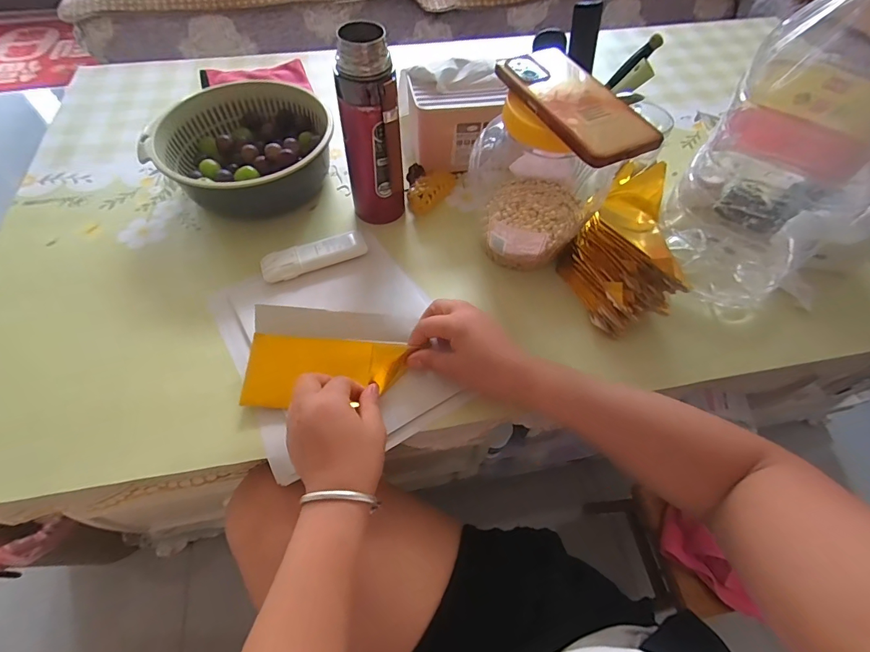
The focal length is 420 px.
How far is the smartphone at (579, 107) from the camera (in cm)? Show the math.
Edge pixels: (510, 57), (634, 158)
Actual size across the view ≈ 14.4 cm
Size in pixels = √((634 - 510)² + (158 - 57)²) = 160 px
Distance from the camera = focal length · actual size / size in pixels = 420 · 14.4 / 160 = 37.8 cm
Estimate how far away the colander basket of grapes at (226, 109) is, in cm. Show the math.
Edge pixels: (137, 149), (328, 149)
Actual size across the view ≈ 26.6 cm
Size in pixels = 328 - 137 = 191 px
Distance from the camera = focal length · actual size / size in pixels = 420 · 26.6 / 191 = 58.5 cm
